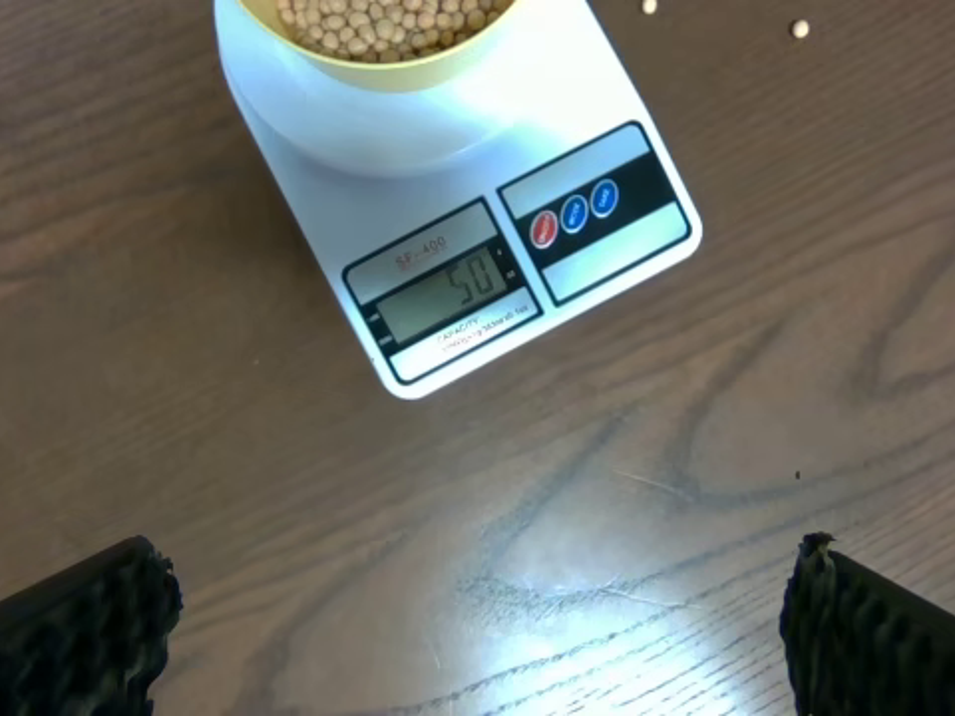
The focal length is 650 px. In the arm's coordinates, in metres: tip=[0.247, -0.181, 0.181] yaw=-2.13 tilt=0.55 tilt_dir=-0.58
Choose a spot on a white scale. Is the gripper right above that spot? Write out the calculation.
White scale: at (528, 215)
Going straight down, the gripper lands at: (478, 475)
Error right in the picture ≈ 0.019 m
Error up in the picture ≈ 0.109 m
Picture right, in the arm's axes = (cos(yaw), sin(yaw)) = (cos(-2.13), sin(-2.13)) = (-0.531, -0.848)
Picture up, in the arm's axes = (-sin(yaw), cos(yaw)) = (0.848, -0.531)
Move = error right × picture right + error up × picture up = 0.019 × (-0.531, -0.848) + 0.109 × (0.848, -0.531) = (0.082, -0.074) m
Target = tip + move = (0.247, -0.181) + (0.082, -0.074) = (0.329, -0.255) m
Distance to move = √(0.082² + (-0.074)²) = 0.110 m
Lined up (within 0.02 m)? 0.110 ≥ 0.02, so no
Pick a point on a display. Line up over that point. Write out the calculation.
Display: at (456, 289)
Going straight down, the gripper lands at: (478, 475)
Error right in the picture ≈ -0.010 m
Error up in the picture ≈ 0.079 m
Picture right, in the arm's axes = (cos(yaw), sin(yaw)) = (cos(-2.13), sin(-2.13)) = (-0.531, -0.848)
Picture up, in the arm's axes = (-sin(yaw), cos(yaw)) = (0.848, -0.531)
Move = error right × picture right + error up × picture up = -0.010 × (-0.531, -0.848) + 0.079 × (0.848, -0.531) = (0.072, -0.033) m
Target = tip + move = (0.247, -0.181) + (0.072, -0.033) = (0.319, -0.214) m
Distance to move = √(0.072² + (-0.033)²) = 0.079 m
Lined up before the move (within 0.02 m)? 0.079 ≥ 0.02, so no
